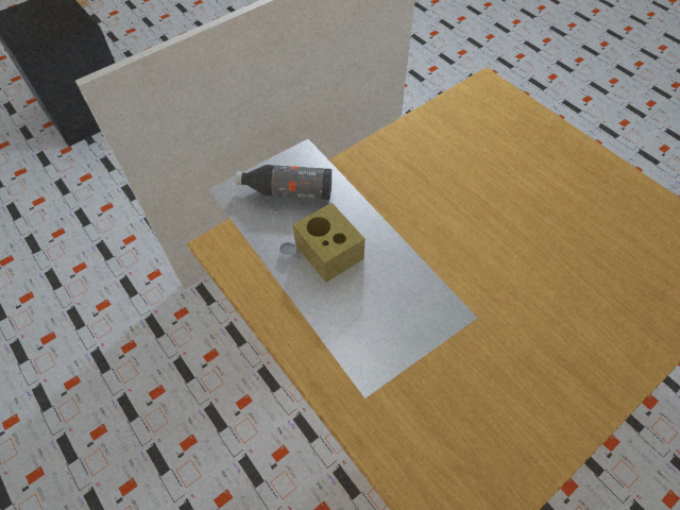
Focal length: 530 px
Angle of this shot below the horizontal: 57 deg
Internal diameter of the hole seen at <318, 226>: 0.048 m
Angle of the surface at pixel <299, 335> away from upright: 90 deg
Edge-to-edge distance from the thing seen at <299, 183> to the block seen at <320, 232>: 0.049 m
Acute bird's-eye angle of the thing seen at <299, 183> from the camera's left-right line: 5 deg
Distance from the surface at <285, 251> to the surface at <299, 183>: 0.152 m
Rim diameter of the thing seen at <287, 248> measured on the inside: 0.033 m
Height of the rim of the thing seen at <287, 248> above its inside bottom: 0.014 m
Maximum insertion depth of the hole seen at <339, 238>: 0.034 m
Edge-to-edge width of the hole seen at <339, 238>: 0.027 m
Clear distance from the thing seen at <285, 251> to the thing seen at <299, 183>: 0.114 m
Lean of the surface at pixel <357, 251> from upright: 0 deg
